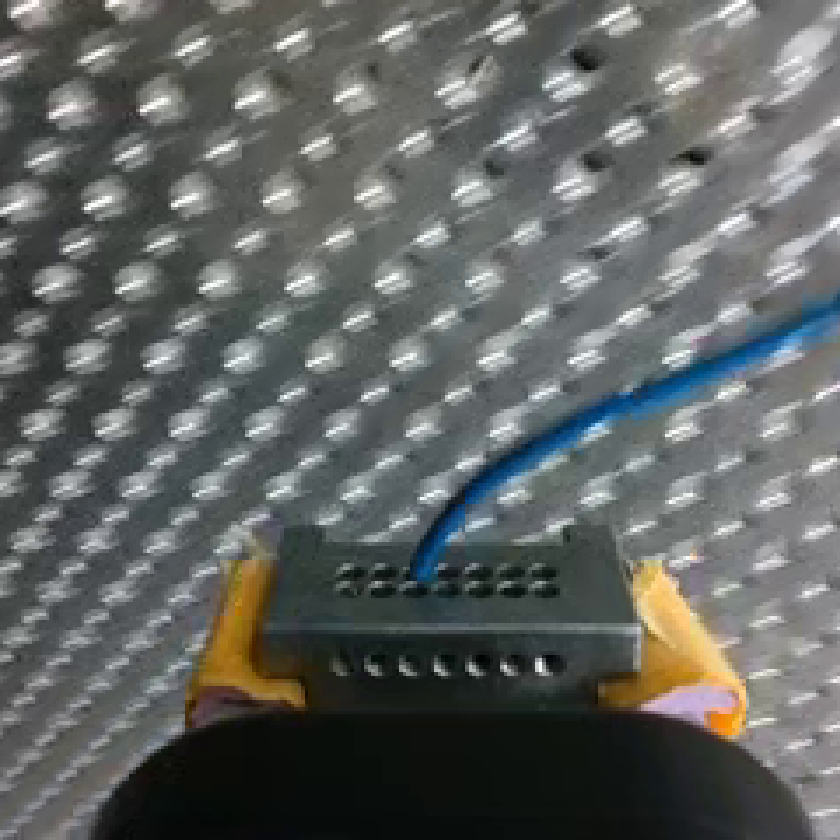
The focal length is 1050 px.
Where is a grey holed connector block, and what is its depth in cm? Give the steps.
Pixel: (453, 607)
Edge pixels: (260, 617), (638, 617)
Span in pixels = 638 − 260 = 378 px
Physical span ≈ 4.1 cm
Distance = focal length × physical span / span in pixels = 1050 × 4.1 / 378 = 11.4 cm
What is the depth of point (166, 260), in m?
0.232
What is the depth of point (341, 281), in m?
0.228
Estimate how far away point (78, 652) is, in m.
0.326
